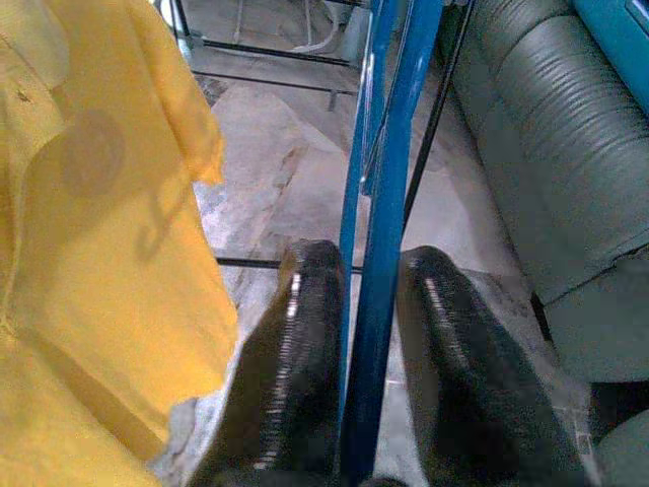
depth from camera for the spot at pixel [442, 343]
Use cm.
Approximately 7 centimeters

In this picture, how far from the camera is the spot at pixel [561, 303] in cm?
Approximately 86 centimeters

What depth does the camera see the spot at pixel [559, 332] at in cm?
Approximately 87 centimeters

So how far away from us is the spot at pixel [233, 242] in this picture in cm?
Approximately 91 centimeters

